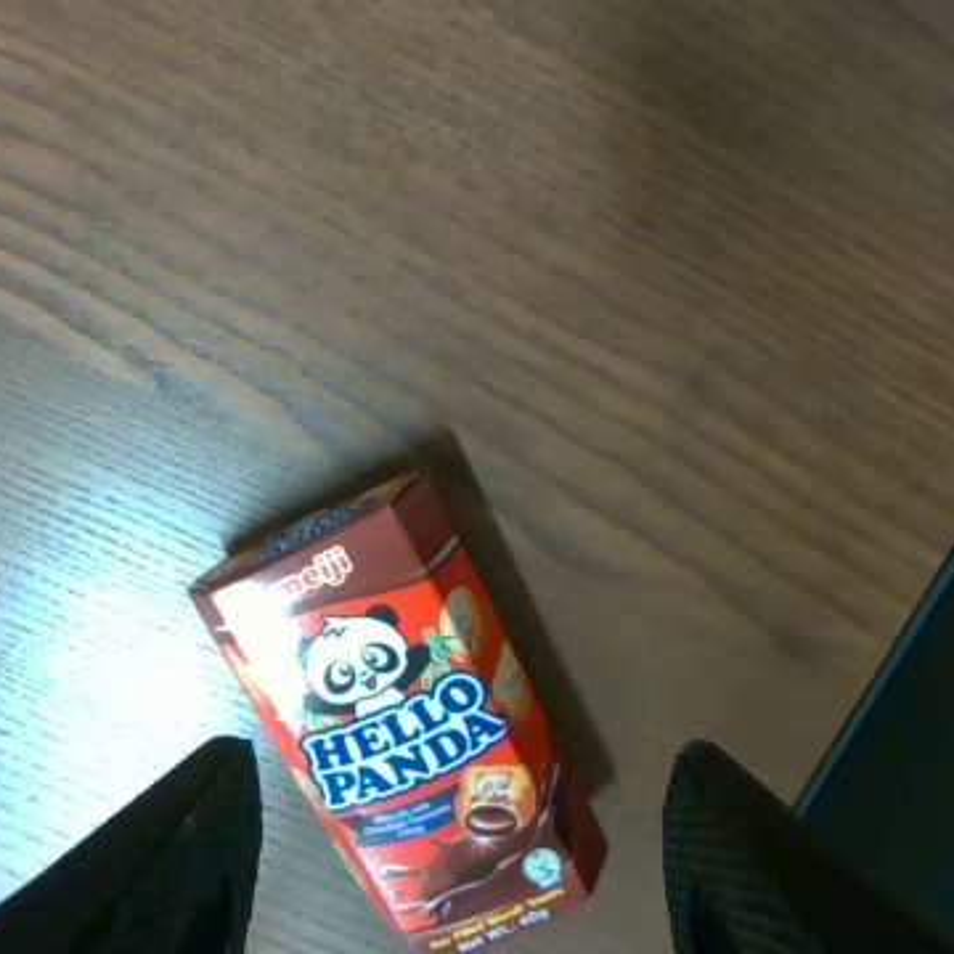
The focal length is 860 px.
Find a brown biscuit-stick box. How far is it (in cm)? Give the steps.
Position in the image: (348, 608)
Edge pixels: (301, 783), (524, 672)
Apparent size = √((524 − 301)² + (783 − 672)²) = 249 px
Physical size ≈ 7.4 cm
Distance from the camera = focal length × physical size ÷ apparent size = 860 × 7.4 ÷ 249 = 25.6 cm
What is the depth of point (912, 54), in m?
0.26
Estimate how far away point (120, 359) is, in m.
0.26
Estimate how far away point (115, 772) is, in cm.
29.1
